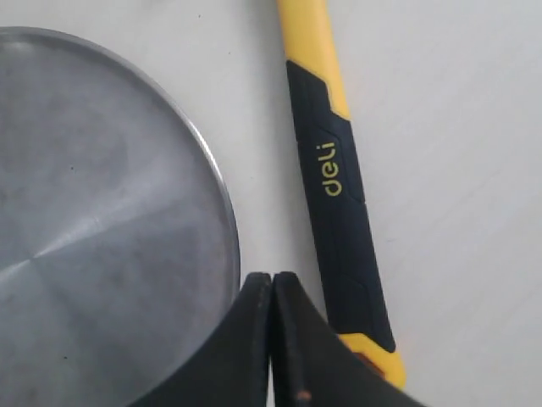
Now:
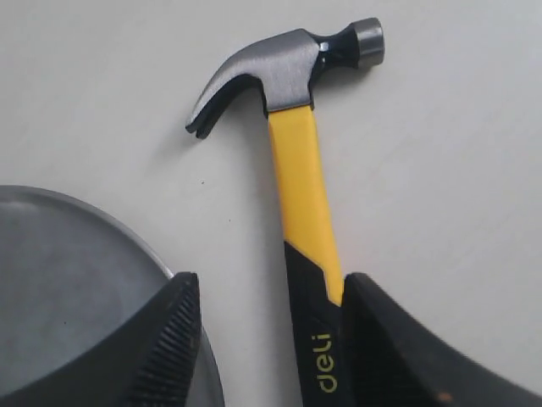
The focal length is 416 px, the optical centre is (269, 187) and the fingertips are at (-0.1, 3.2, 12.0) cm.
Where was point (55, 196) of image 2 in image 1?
[52, 34]
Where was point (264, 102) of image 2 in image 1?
out of view
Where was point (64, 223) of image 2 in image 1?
[63, 63]
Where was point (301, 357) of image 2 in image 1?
[306, 168]
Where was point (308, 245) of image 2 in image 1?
[310, 59]
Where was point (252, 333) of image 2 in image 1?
[258, 161]
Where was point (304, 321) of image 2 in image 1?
[308, 132]
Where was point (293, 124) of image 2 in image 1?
out of view
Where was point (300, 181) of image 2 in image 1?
out of view
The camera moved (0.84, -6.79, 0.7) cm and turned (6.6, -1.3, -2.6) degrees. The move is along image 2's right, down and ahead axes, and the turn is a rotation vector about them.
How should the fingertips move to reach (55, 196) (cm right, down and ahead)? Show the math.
Match in image 1: (52, 34)
Lens distortion: small
With the camera's turn undone = (52, 34) rotated by (-6.6, 1.3, 2.6) degrees = (77, 79)
Parallax in y = 79 − 196 = -117 px
Pixels from centre = 79 − 187 = -108 px
Depth = (focal length × move down − pixels from centre × move ahead) ÷ parallax = (416 × (-6.79) − (-108) × 0.7) ÷ (-117) = (-2824.64 − (-75.6)) ÷ (-117) = -2749.04 ÷ (-117) = 23.5 cm
Right of the camera = (x − centre x) × depth ÷ focal length = (55 − 269) × 23.5 ÷ 416 = -12.1 cm
Down from the camera = (y − centre y) × depth ÷ focal length = (196 − 187) × 23.5 ÷ 416 = 0.5 cm
Offset = (right, down, depth) − fingertips = (-12.1, 0.5, 23.5) − (-0.1, 3.2, 12.0) = (-12.0, -2.7, 11.5) cm
Between the fingers? no
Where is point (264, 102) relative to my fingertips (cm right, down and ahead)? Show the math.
Match in image 1: out of view, so can't triangulate
Estimated depth ≈ 21.8 cm
Right of the camera = (x − centre x) × depth ÷ focal length = (264 − 269) × 21.8 ÷ 416 = -0.3 cm
Down from the camera = (y − centre y) × depth ÷ focal length = (102 − 187) × 21.8 ÷ 416 = -4.5 cm
Offset = (right, down, depth) − fingertips = (-0.3, -4.5, 21.8) − (-0.1, 3.2, 12.0) = (-0.2, -7.7, 9.8) cm
Between the fingers? no
